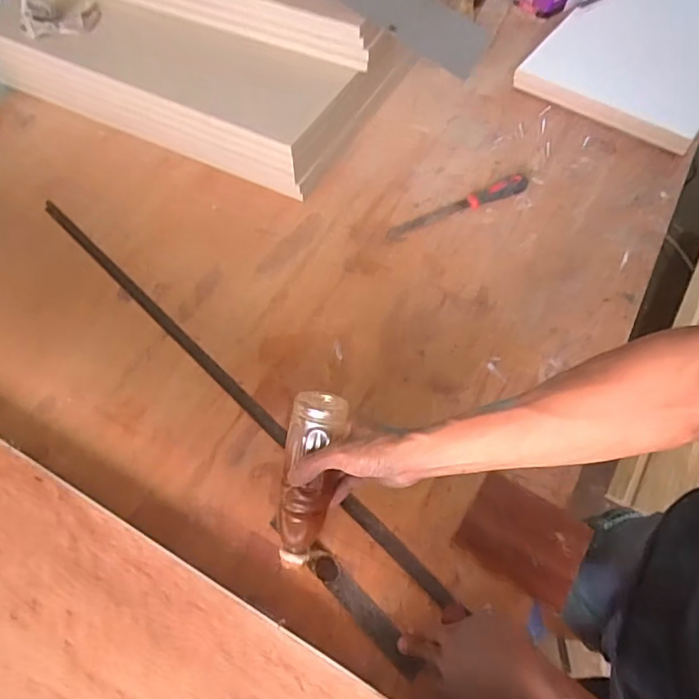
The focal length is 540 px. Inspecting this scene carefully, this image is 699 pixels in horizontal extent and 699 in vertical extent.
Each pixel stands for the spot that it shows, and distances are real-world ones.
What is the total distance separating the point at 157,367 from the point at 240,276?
0.192m

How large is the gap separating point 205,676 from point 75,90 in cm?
100.8

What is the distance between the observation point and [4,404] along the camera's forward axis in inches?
28.35

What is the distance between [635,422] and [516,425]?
9.3cm

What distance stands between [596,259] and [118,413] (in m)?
0.741

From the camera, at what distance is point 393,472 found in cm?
52.9

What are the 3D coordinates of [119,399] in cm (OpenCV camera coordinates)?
(-30.8, 6.8, 73.1)

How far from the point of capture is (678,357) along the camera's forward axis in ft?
1.240

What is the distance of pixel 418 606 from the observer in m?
0.595

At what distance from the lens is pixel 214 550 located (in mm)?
627

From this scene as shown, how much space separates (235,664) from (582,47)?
125.8cm

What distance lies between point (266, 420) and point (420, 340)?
0.797 ft

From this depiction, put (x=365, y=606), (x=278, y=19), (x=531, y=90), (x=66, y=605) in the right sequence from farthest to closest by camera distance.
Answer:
(x=531, y=90)
(x=278, y=19)
(x=365, y=606)
(x=66, y=605)

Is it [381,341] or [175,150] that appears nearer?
[381,341]

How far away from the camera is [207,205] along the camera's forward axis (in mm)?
933

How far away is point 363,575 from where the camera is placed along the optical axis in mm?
615

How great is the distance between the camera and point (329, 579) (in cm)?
61.2

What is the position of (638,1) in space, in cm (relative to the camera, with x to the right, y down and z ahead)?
(59.4, -71.4, 111.7)

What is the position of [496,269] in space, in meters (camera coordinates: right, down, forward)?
(0.230, -0.124, 0.840)

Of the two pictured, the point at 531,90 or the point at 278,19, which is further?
the point at 531,90

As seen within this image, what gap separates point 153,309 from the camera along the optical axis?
2.681 feet

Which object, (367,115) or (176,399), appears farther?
(367,115)

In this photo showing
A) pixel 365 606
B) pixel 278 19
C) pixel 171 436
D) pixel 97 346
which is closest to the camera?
pixel 365 606
